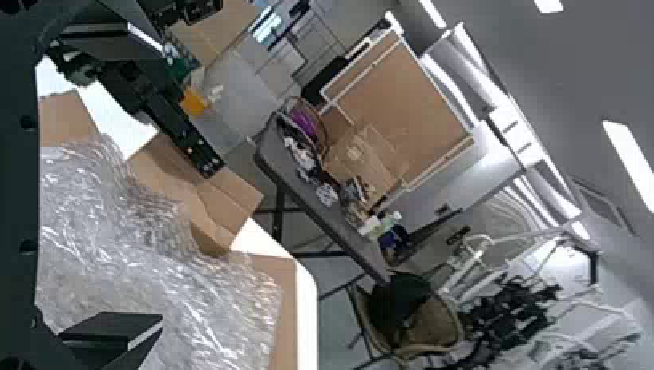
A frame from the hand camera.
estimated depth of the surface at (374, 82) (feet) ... 11.0
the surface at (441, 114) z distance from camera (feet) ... 11.5
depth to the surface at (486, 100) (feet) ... 13.4
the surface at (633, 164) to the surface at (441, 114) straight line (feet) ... 6.0
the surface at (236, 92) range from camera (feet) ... 10.6
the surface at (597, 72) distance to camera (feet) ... 9.1
